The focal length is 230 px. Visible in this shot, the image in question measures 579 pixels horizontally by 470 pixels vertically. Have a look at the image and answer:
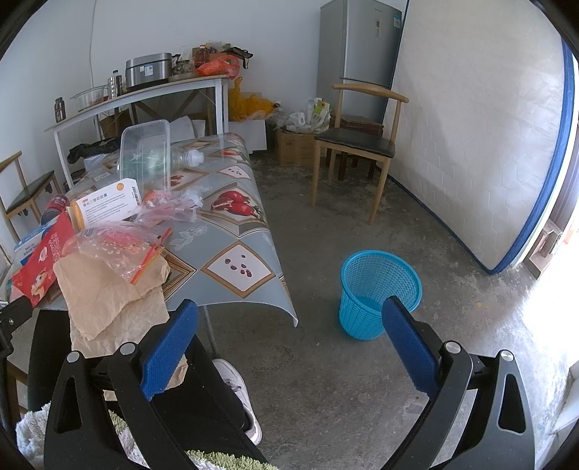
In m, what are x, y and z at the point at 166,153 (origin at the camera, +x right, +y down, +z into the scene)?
(-0.215, -0.144, 0.339)

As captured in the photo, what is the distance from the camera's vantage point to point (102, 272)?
19.7 cm

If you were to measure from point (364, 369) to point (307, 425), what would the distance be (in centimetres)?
24.5

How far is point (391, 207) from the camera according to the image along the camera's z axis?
135.4cm

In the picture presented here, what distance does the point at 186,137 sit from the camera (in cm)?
146.4

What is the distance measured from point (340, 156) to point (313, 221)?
2.224 ft

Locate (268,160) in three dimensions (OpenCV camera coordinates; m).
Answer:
(-0.177, -0.633, 1.863)

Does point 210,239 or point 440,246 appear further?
point 440,246

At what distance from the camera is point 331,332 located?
687 mm

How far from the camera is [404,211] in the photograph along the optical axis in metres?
1.34

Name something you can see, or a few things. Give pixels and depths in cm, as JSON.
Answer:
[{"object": "blue bin", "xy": [380, 293], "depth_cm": 73.2}]

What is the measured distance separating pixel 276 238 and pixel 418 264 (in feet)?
2.26

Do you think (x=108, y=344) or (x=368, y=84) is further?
(x=368, y=84)

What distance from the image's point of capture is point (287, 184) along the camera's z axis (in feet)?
4.96

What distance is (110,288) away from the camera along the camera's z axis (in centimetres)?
19.8

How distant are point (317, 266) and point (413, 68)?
165.5 centimetres

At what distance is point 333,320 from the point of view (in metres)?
0.72

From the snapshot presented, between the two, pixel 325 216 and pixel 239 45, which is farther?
pixel 239 45
